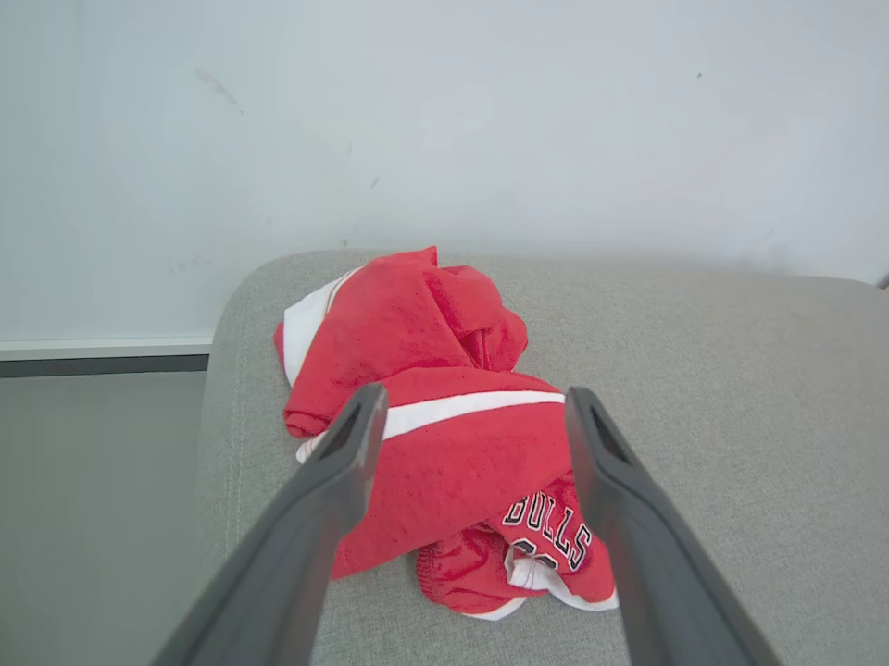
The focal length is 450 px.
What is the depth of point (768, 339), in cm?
52.7
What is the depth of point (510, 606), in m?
0.253
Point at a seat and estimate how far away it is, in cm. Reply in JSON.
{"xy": [770, 415], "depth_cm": 43.3}
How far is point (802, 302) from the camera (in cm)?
59.9
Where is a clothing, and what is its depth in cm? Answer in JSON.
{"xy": [444, 443], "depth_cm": 21.4}
